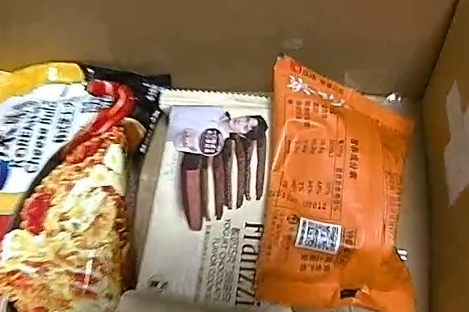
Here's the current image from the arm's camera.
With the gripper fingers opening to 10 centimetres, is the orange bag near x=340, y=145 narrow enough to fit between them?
Yes

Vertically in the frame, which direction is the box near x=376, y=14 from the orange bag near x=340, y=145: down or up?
Up

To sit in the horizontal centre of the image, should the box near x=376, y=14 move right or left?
Left

